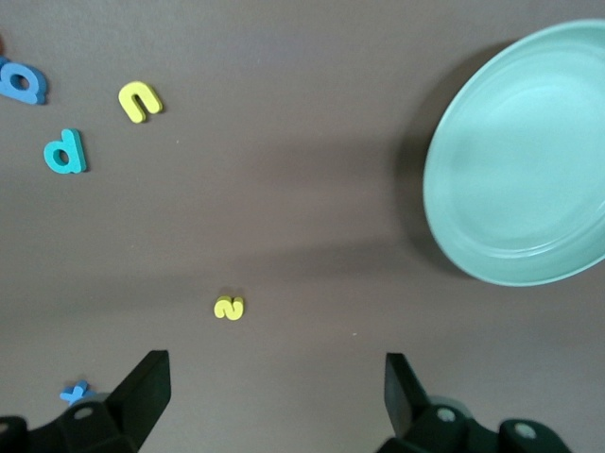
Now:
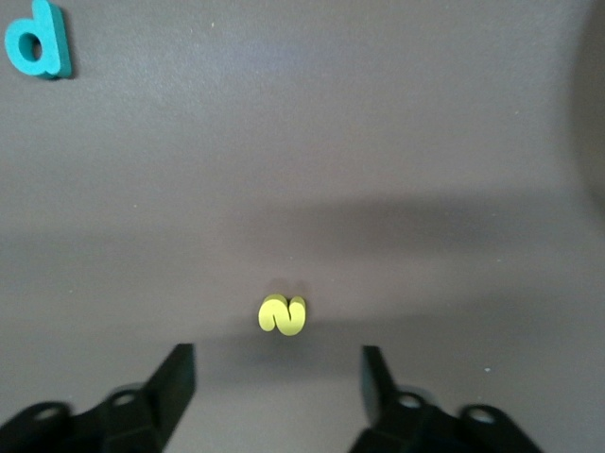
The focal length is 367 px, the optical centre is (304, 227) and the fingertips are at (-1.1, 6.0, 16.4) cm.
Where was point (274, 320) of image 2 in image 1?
[224, 312]
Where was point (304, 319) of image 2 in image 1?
[243, 310]
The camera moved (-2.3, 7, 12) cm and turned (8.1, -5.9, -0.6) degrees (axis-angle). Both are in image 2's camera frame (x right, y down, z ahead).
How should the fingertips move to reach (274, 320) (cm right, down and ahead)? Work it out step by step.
Same point in image 1: (224, 312)
Lens distortion: small
Without the rotation = (224, 312) rotated by (-8.1, 5.9, 0.6) degrees = (259, 366)
Disparity in y = 366 - 320 = 46 px
Pixels from centre = 366 - 227 = 139 px
Depth = (focal length * move down - pixels from centre * move ahead) / disparity = (367 * 7 - 139 * 12) / 46 = (2569 - 1668) / 46 = 901 / 46 = 19.6 cm
Right of the camera = (x - centre x) * depth / focal length = (274 - 304) * 19.6 / 367 = -1.6 cm
Down from the camera = (y - centre y) * depth / focal length = (320 - 227) * 19.6 / 367 = 5.0 cm
From the fingertips = (right, down, depth) - fingertips = (-1.6, 5.0, 19.6) - (-1.1, 6.0, 16.4) = (-0.5, -1.0, 3.2) cm
Would the fingertips close on that exact spot? no
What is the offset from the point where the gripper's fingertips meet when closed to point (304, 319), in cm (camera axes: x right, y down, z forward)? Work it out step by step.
Same point in image 1: (243, 310)
Lens distortion: small
Without the rotation = (243, 310) rotated by (-8.1, 5.9, 0.6) degrees = (278, 365)
Disparity in y = 365 - 319 = 46 px
Pixels from centre = 365 - 227 = 138 px
Depth = (focal length * move down - pixels from centre * move ahead) / disparity = (367 * 7 - 138 * 12) / 46 = (2569 - 1656) / 46 = 913 / 46 = 19.8 cm
Right of the camera = (x - centre x) * depth / focal length = (304 - 304) * 19.8 / 367 = 0.0 cm
Down from the camera = (y - centre y) * depth / focal length = (319 - 227) * 19.8 / 367 = 5.0 cm
From the fingertips = (right, down, depth) - fingertips = (0.0, 5.0, 19.8) - (-1.1, 6.0, 16.4) = (1.1, -1.0, 3.4) cm
Would the fingertips close on that exact spot? no
